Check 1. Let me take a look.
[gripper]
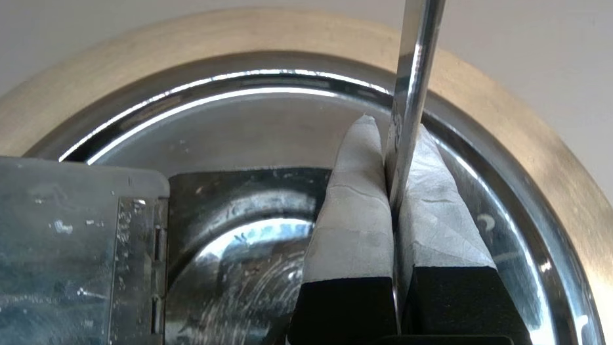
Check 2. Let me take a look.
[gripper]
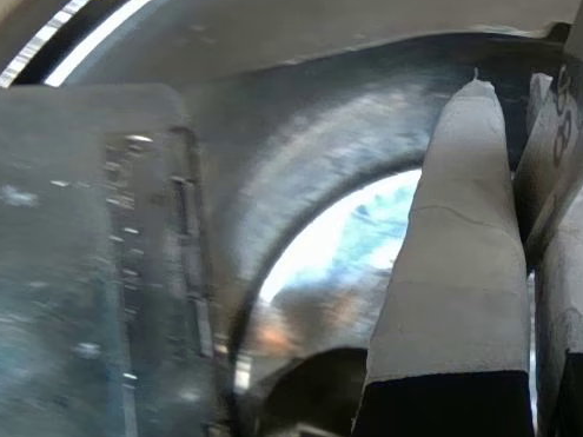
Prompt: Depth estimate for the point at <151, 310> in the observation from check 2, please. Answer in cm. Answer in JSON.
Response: {"result_cm": 16.1}

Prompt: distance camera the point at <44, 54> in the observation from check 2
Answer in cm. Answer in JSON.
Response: {"result_cm": 19.5}

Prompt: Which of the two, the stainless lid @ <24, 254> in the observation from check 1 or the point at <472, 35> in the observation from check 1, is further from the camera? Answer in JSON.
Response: {"result": "point at <472, 35> in the observation from check 1"}

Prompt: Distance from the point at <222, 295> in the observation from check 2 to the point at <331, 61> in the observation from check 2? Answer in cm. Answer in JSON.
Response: {"result_cm": 5.8}

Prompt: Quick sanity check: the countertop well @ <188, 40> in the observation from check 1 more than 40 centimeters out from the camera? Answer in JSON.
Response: {"result": false}

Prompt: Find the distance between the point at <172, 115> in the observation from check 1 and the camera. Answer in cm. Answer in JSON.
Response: {"result_cm": 19.7}

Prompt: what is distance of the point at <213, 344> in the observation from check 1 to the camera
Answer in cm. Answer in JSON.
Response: {"result_cm": 16.1}

